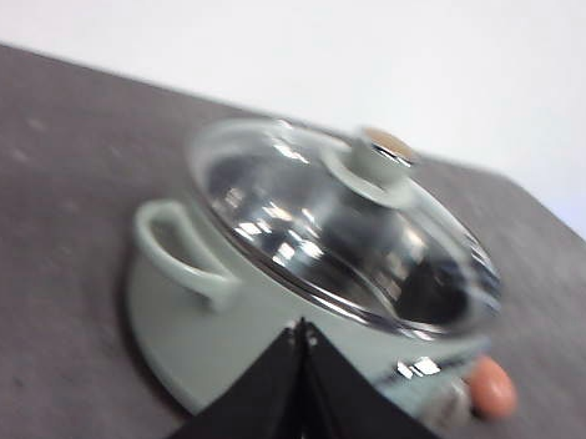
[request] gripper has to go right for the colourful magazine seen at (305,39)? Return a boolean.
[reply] not in view
[request] How far does the hand need to go straight ahead to be even with the pot seen at (186,327)?
[reply] 6.6 in
